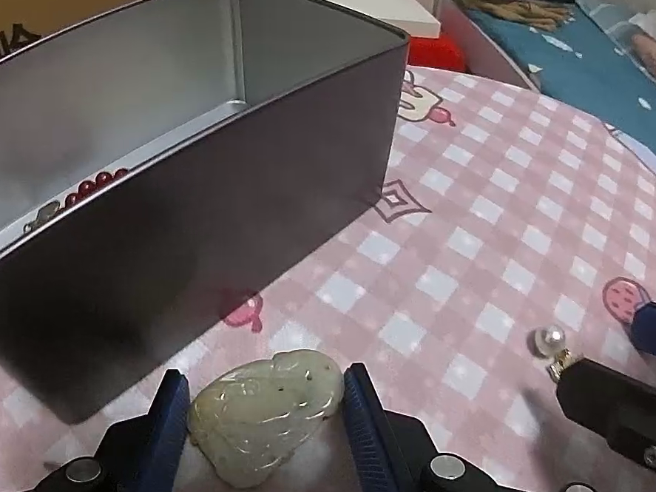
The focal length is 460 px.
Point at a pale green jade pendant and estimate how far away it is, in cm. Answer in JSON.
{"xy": [262, 410], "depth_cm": 11.5}
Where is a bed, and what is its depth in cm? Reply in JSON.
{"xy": [596, 66], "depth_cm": 88.6}
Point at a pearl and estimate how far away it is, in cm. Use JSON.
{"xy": [551, 340], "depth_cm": 12.7}
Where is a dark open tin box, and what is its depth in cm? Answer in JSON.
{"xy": [196, 255], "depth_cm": 11.1}
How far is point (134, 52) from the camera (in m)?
0.16
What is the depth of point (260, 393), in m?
0.12
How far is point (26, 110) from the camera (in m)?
0.14
